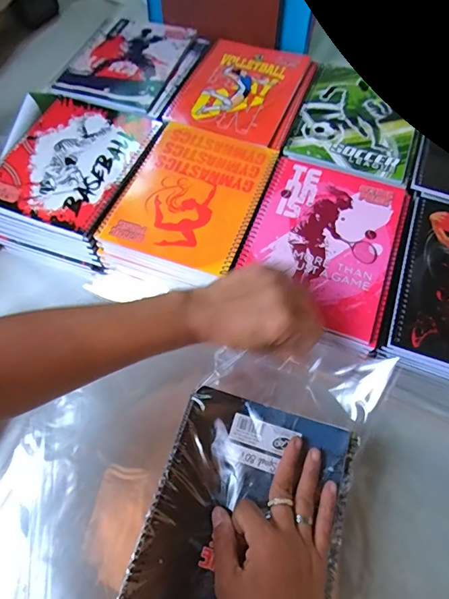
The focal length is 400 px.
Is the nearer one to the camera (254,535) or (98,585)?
(254,535)

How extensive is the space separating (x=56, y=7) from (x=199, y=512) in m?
0.968

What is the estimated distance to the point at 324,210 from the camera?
441 mm

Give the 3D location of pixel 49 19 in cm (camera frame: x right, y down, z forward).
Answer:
(-35.1, -56.1, 79.7)

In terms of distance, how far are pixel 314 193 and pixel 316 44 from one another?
0.478m

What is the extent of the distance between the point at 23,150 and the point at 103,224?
158mm

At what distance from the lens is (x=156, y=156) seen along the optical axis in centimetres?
49.0

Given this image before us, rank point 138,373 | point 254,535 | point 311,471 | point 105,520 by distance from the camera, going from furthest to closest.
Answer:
point 138,373
point 105,520
point 311,471
point 254,535

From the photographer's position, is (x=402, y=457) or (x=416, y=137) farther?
(x=416, y=137)

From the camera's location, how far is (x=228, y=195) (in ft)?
1.516

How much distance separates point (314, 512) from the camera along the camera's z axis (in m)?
0.328

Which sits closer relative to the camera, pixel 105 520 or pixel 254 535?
pixel 254 535

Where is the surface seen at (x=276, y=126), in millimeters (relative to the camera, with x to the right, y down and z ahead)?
(67, -225, 517)

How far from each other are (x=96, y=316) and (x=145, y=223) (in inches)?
6.61

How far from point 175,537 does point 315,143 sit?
458mm

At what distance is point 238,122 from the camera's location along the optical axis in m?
0.521

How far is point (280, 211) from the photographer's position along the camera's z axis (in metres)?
0.443

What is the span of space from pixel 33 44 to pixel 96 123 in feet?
1.376

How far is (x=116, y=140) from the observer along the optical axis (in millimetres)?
510

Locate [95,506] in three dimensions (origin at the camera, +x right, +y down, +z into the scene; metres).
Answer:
(-0.127, 0.203, 0.389)

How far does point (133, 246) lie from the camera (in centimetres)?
42.9

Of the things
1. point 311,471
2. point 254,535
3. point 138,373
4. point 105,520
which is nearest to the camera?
point 254,535

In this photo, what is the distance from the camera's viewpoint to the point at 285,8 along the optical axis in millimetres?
616
